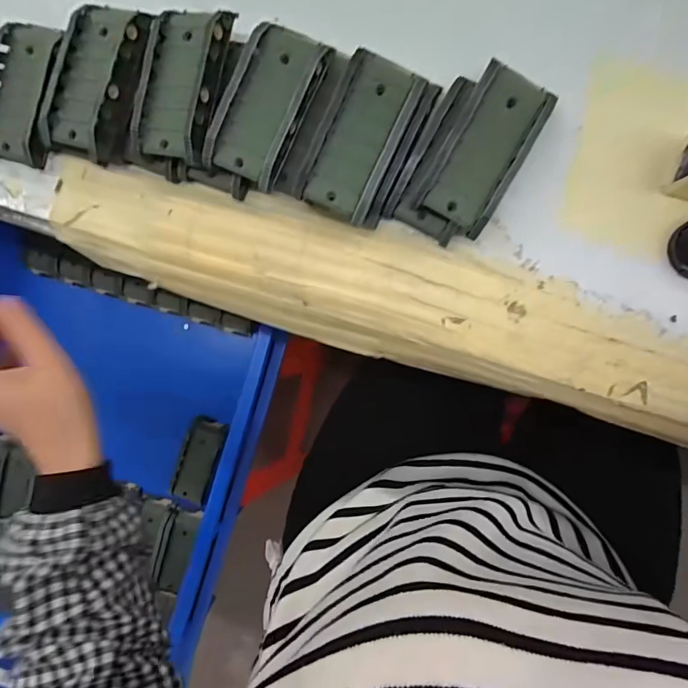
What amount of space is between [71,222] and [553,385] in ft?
1.085

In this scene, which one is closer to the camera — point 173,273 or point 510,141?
point 510,141

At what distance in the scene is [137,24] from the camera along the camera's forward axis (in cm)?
25.6

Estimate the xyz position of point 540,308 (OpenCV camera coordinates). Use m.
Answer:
(0.117, -0.021, 0.252)

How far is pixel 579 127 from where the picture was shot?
0.253 metres

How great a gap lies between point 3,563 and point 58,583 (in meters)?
0.040

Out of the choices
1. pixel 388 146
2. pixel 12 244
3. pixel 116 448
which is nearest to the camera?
pixel 388 146

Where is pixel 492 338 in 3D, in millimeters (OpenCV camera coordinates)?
(89, -3, 254)

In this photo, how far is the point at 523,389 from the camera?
26.3 cm

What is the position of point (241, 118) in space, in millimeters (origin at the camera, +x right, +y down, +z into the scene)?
(-61, -134, 250)

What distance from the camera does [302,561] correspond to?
1.085 ft

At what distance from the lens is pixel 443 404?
56.5cm

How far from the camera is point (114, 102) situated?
258 mm

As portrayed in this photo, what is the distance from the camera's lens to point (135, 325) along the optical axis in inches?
24.57

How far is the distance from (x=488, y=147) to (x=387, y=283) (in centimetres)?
9.4

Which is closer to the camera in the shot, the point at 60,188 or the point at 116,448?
the point at 60,188

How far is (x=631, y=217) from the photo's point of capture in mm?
250

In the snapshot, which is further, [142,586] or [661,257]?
[142,586]

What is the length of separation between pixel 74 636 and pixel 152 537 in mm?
235

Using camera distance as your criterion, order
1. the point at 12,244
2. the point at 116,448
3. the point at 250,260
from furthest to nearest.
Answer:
the point at 116,448, the point at 12,244, the point at 250,260

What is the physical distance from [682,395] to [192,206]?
0.315 metres

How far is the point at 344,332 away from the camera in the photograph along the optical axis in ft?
0.892

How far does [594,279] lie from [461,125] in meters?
0.118
